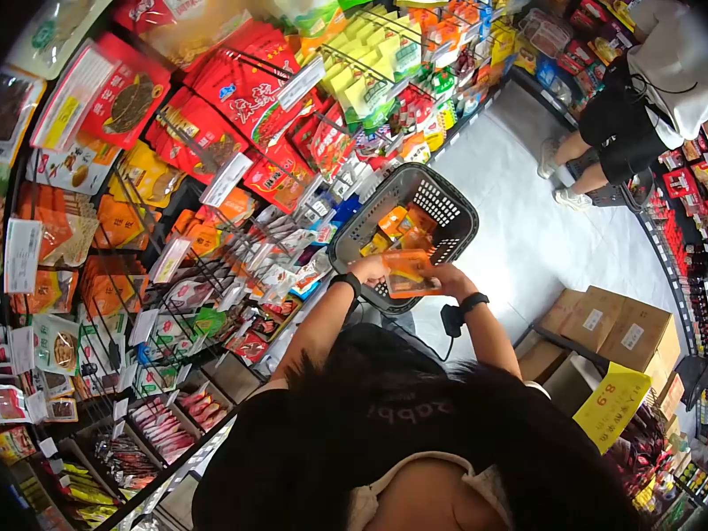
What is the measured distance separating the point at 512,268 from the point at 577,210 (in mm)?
581

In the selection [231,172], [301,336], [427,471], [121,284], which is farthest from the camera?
[121,284]

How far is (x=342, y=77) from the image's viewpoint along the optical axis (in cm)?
52.5

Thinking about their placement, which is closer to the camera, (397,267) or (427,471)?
(427,471)

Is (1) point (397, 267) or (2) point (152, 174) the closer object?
(2) point (152, 174)

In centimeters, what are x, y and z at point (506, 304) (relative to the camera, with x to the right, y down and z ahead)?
(82.1, 21.1, 129.3)

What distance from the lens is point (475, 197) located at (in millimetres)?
1318

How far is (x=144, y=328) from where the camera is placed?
0.350m

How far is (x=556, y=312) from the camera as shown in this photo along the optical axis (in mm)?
1145

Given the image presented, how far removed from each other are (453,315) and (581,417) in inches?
25.65

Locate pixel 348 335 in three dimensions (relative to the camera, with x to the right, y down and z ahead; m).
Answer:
(-0.011, 0.148, 0.561)

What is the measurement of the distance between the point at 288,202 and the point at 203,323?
2.045ft

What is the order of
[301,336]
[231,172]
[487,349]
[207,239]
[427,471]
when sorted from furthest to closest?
[207,239]
[487,349]
[301,336]
[231,172]
[427,471]

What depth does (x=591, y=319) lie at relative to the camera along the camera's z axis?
83.6 centimetres

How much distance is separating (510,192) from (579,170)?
1.621ft

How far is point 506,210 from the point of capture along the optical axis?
129.6 centimetres

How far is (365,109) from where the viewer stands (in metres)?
0.598

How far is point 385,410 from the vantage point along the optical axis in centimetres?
24.1

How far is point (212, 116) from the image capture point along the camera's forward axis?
0.403 m

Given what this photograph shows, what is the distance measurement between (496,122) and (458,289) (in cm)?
136.9

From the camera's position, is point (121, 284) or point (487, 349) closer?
point (487, 349)

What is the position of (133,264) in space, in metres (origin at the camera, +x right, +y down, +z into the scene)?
(-0.599, -0.005, 0.561)

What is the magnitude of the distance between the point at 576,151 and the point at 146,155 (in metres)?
1.620
